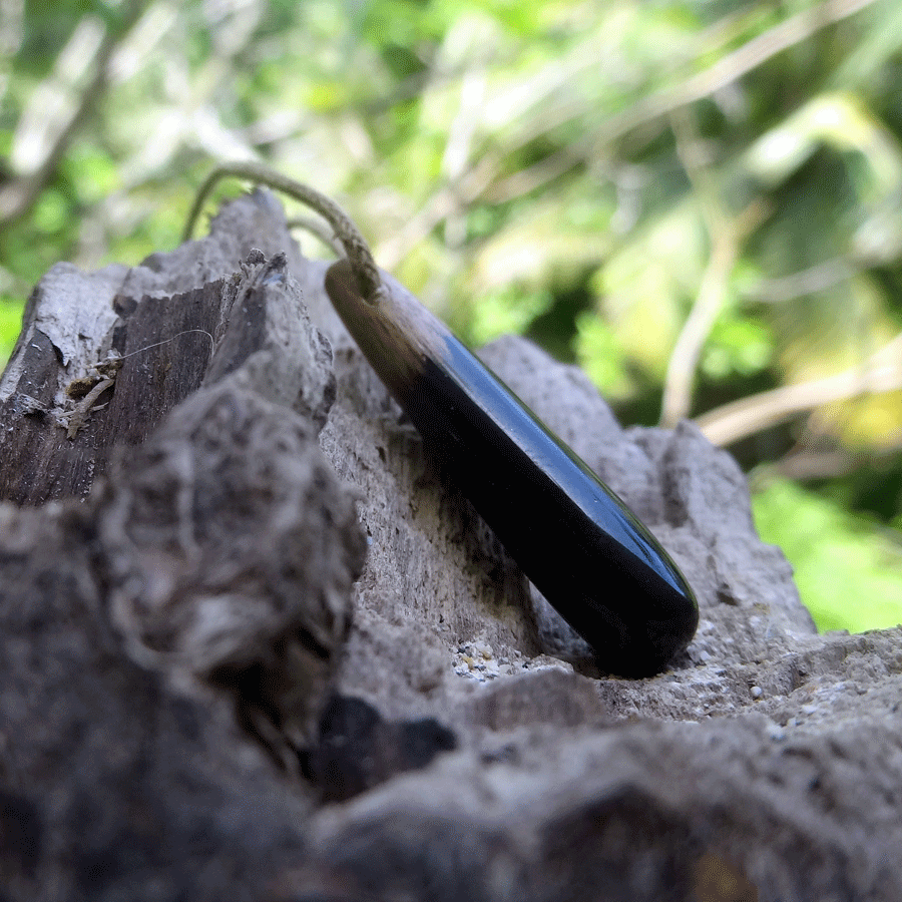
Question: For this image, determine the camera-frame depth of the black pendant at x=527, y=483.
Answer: 9.2 centimeters

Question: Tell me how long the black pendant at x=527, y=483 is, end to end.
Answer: 4.5 centimeters

